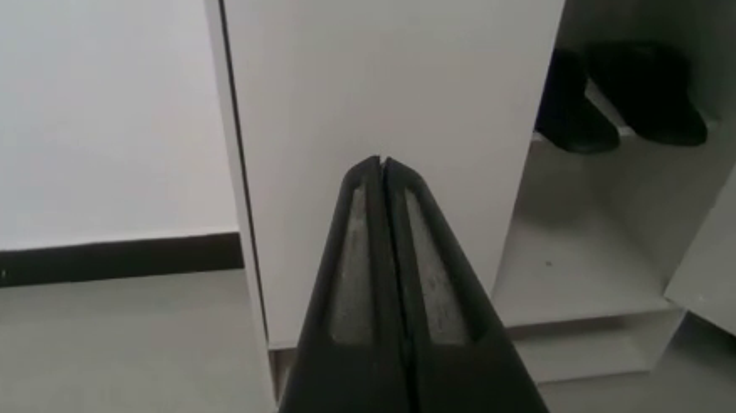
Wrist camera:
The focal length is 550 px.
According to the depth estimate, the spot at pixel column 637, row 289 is 0.646 m from the camera.
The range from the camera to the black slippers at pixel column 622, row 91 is 0.582 m.
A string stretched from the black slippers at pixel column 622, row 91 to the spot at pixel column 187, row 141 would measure 0.501 m.
